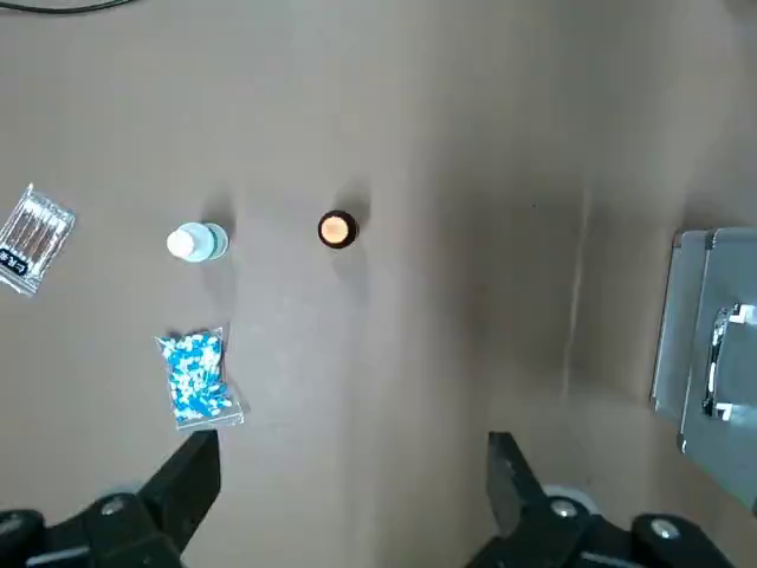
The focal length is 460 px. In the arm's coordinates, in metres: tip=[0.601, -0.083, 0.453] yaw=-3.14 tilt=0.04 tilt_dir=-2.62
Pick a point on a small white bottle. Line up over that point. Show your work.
Small white bottle: pixel (195, 241)
Where the gripper would land: (368, 292)
Gap right in the picture ≈ -0.191 m
Gap up in the picture ≈ 0.066 m
Picture right, in the arm's axes = (cos(yaw), sin(yaw)) = (cos(-3.14), sin(-3.14)) = (-1.000, -0.002)
Picture up, in the arm's axes = (-sin(yaw), cos(yaw)) = (0.002, -1.000)
Move = gap right × picture right + gap up × picture up = -0.191 × (-1.000, -0.002) + 0.066 × (0.002, -1.000) = (0.191, -0.066) m
New position = tip + move = (0.601, -0.083) + (0.191, -0.066) = (0.792, -0.149) m
Distance to move = √(0.191² + (-0.066)²) = 0.202 m
Lined up to begin with (within 0.02 m)? 0.202 ≥ 0.02, so no
